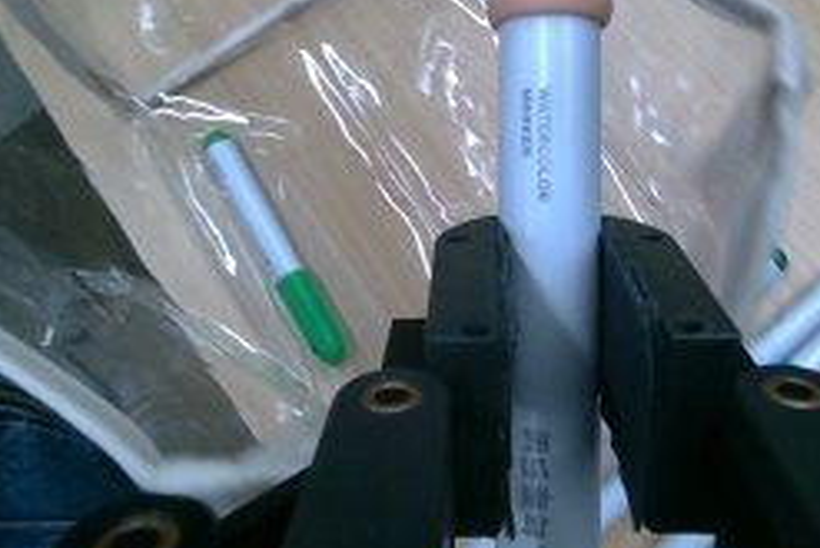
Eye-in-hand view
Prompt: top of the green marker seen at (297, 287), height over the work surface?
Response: 1.6 centimeters

